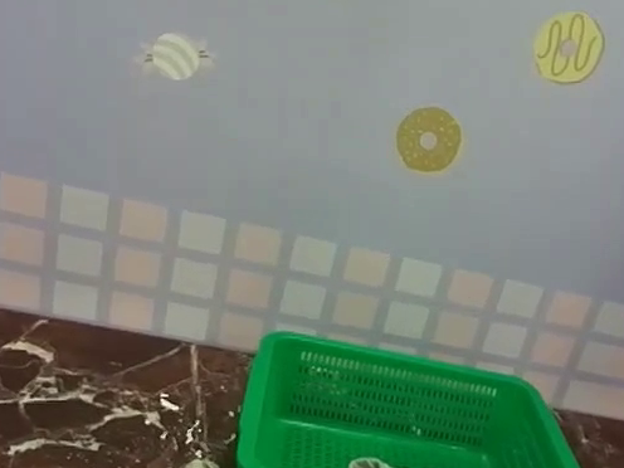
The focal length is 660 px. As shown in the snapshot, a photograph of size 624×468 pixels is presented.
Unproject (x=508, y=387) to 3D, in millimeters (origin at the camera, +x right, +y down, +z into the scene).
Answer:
(248, 193, 800)

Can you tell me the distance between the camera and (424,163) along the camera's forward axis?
886mm

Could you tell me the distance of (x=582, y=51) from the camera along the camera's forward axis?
0.838 metres

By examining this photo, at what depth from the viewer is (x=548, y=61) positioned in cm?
84.4

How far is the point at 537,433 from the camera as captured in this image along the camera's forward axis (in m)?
0.727

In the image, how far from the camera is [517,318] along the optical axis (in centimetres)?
95.8

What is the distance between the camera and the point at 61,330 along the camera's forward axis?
0.909m

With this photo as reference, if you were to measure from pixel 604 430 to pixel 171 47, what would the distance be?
0.806 metres

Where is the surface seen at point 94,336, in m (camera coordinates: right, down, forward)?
(-0.291, 0.140, 0.915)

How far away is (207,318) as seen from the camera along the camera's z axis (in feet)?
3.184

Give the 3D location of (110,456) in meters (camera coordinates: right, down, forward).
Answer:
(-0.209, 0.233, 0.698)

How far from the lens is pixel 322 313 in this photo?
96.5 centimetres

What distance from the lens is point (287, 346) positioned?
2.560ft
